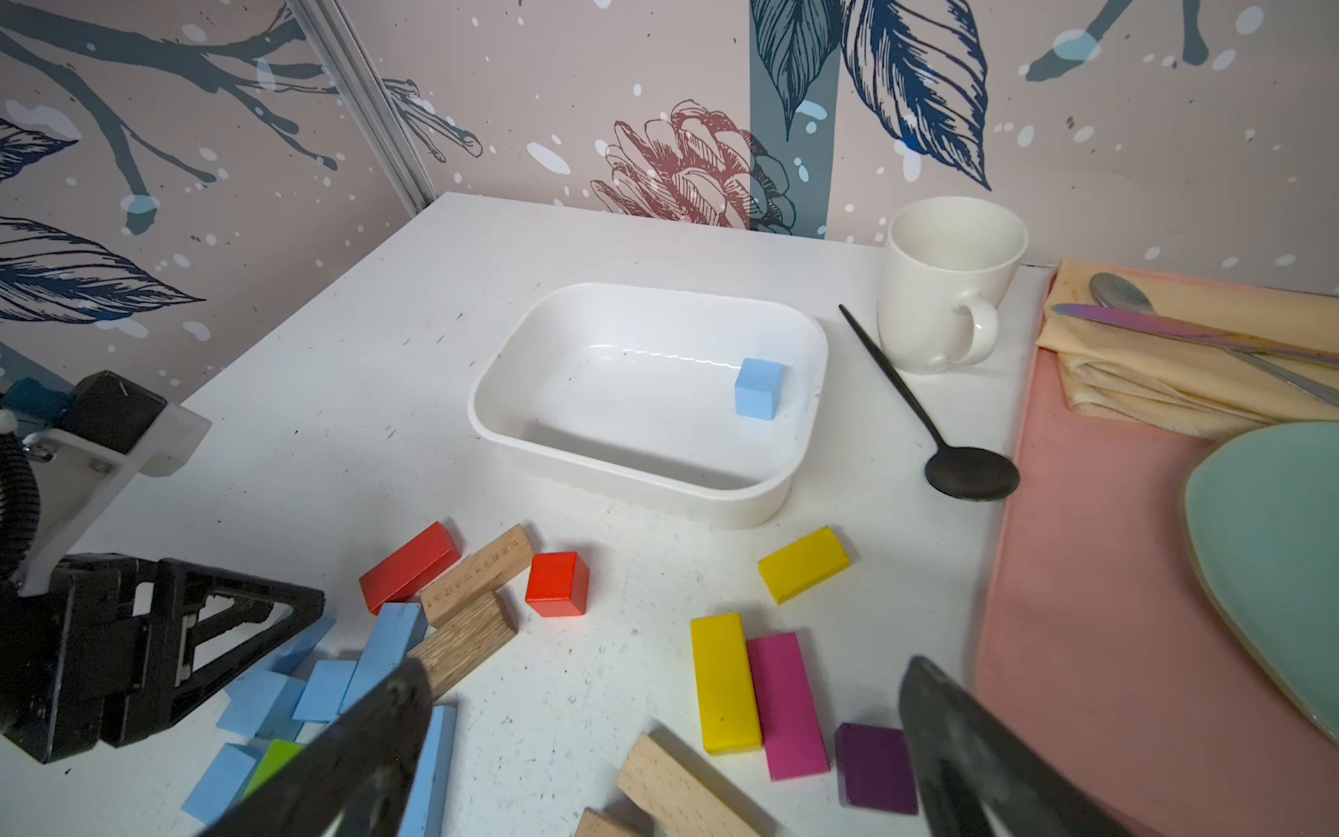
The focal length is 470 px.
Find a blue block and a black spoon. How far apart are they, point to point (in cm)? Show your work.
Blue block: at (760, 373), depth ≈ 35.8 cm
Black spoon: at (964, 472), depth ≈ 29.7 cm
Gap across the image ≈ 13.3 cm
Depth gap = 35.8 − 29.7 = 6.1 cm
Straight-line distance = √(gap across the image² + depth gap²) = √(13.3² + 6.1²) = 14.6 cm
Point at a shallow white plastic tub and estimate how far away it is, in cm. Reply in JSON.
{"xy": [602, 393], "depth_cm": 41.3}
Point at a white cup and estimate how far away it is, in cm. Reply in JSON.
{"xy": [955, 245], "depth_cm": 34.2}
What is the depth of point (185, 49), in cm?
50.9
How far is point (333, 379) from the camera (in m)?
0.49
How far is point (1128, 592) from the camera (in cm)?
25.7
